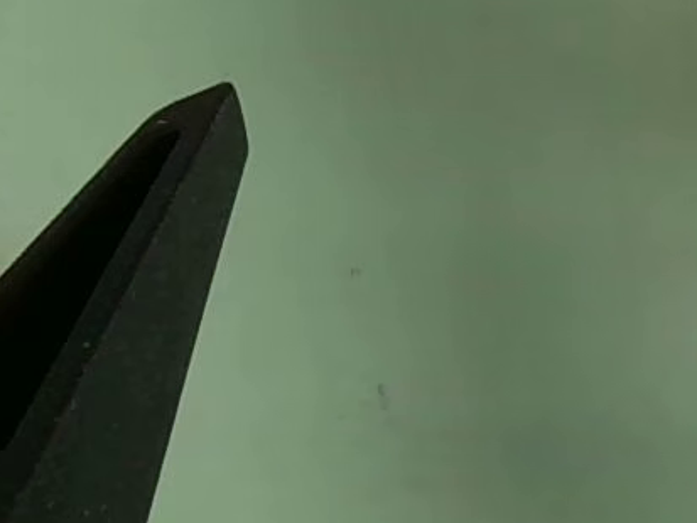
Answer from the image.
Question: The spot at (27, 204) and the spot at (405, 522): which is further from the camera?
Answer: The spot at (27, 204) is further away.

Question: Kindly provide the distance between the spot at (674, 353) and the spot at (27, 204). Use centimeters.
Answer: Looks like 18.8cm.

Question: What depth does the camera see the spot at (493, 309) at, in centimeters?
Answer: Somewhere near 28.0cm.

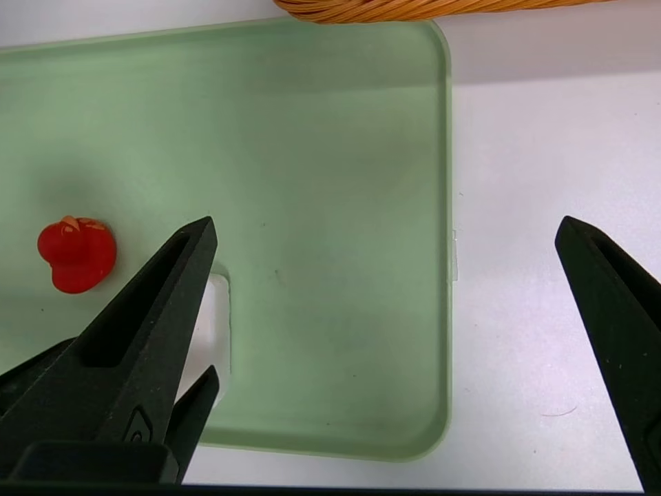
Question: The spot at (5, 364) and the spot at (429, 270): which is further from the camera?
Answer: The spot at (5, 364) is further away.

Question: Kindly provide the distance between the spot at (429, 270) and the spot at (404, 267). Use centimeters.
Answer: Looks like 1.5cm.

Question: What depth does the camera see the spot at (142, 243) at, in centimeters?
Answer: Somewhere near 31.1cm.

